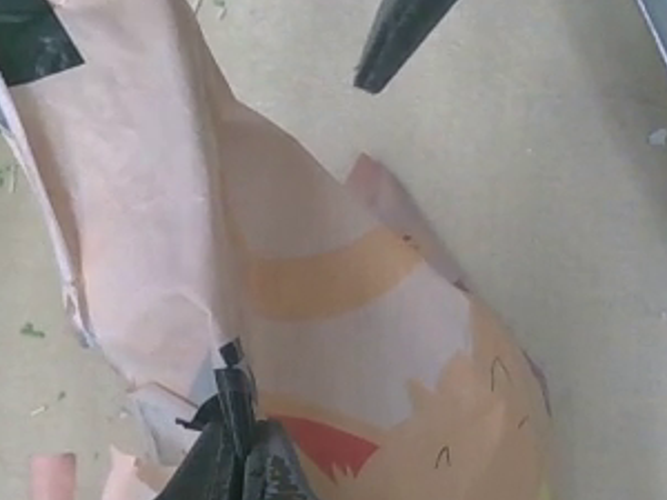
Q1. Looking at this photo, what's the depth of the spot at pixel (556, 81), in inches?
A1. about 11.6 in

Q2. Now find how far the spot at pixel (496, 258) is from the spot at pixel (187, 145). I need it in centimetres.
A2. about 16.5 cm

